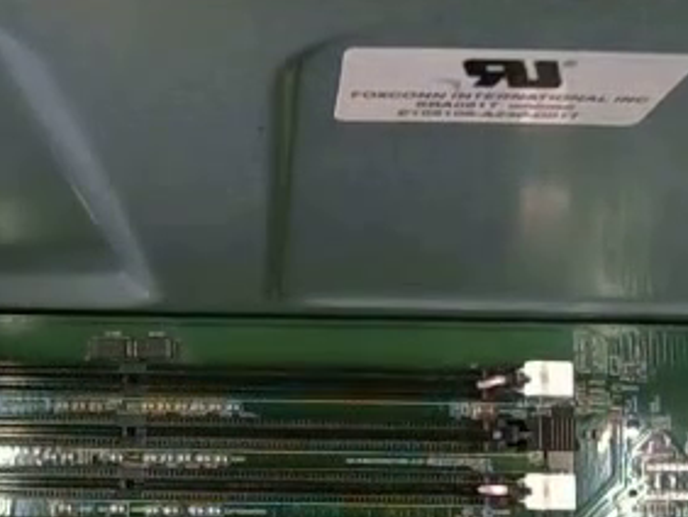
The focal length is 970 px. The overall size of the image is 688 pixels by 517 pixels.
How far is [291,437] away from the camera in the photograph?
0.617 feet

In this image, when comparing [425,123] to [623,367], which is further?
[623,367]

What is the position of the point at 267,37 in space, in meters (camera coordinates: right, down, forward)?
(-0.006, -0.018, 0.079)

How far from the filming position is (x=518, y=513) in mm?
183

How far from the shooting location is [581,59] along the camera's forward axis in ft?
0.276

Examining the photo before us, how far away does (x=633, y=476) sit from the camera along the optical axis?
0.636ft

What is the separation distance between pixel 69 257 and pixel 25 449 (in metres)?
0.048

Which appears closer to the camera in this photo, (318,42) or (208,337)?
(318,42)

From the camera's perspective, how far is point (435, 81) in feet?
0.292

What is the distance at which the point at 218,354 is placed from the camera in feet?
0.626

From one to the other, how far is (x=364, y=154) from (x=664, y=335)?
0.379 ft

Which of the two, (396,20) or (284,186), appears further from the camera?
(284,186)

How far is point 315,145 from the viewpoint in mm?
105

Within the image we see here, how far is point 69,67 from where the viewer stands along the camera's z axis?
8.5cm

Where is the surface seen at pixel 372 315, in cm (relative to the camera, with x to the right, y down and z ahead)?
(0.5, 1.2, 19.6)

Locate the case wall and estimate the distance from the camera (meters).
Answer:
[98,123], 0.098 meters

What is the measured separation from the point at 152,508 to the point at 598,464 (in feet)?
0.292
